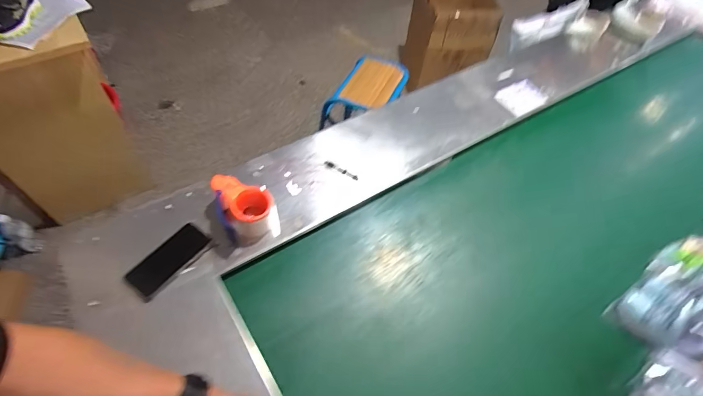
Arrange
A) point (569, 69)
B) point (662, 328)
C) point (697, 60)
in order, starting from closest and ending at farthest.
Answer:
point (662, 328) → point (569, 69) → point (697, 60)

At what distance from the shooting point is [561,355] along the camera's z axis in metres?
0.743

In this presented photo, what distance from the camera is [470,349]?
734 mm

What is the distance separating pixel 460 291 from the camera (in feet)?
2.664

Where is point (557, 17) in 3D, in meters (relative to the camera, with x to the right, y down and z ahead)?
(0.881, -0.773, 1.622)

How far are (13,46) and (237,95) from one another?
1.170 m

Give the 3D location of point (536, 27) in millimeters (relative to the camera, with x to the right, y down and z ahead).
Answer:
(794, -732, 1631)

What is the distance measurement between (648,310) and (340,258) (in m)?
0.633

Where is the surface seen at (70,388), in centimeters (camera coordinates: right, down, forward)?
(-29.6, 20.0, 40.1)

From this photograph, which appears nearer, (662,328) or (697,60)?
(662,328)

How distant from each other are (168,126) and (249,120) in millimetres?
434

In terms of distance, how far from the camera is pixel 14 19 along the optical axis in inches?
43.67

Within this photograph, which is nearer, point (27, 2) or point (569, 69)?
point (27, 2)

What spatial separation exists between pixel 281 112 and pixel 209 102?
0.415 m

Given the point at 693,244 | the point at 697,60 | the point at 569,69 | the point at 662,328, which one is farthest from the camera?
the point at 697,60

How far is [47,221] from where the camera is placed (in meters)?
1.602

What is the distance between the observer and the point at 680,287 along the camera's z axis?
2.518ft

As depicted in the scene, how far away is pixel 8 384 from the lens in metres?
0.375

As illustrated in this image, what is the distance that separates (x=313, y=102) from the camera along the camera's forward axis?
2.190 m

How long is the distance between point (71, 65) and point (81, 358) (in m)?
1.108

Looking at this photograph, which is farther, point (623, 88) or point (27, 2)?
point (623, 88)

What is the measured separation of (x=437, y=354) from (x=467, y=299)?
138 mm

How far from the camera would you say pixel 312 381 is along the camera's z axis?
702 mm
